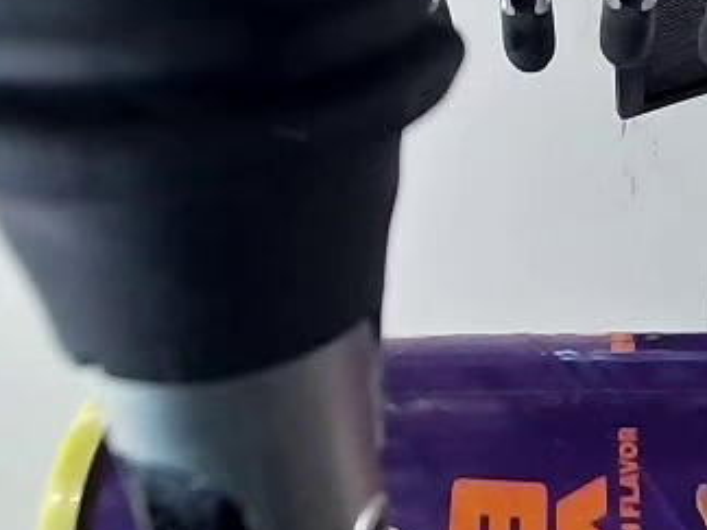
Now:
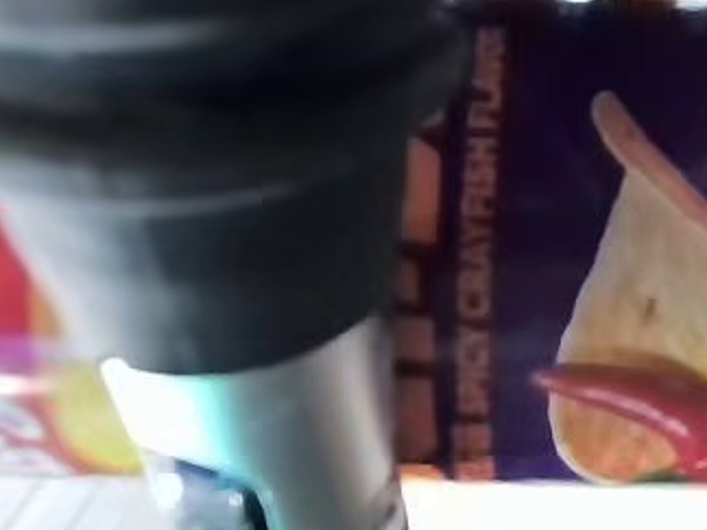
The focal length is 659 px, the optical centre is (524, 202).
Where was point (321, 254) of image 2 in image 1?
on the gripper
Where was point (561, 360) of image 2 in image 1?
moved
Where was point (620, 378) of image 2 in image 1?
moved
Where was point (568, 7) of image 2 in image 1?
moved
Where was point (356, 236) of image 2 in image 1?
on the gripper
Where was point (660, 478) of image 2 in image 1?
out of view
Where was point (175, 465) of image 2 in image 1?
on the gripper
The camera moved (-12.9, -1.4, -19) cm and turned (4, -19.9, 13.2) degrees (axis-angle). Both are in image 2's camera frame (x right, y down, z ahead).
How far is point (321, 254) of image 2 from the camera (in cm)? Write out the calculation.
Match in image 1: it moves with the camera, so can't triangulate
Estimated depth ≈ 5.8 cm
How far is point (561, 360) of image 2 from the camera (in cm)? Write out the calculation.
Match in image 1: it moved, so can't triangulate
Estimated depth ≈ 8.2 cm
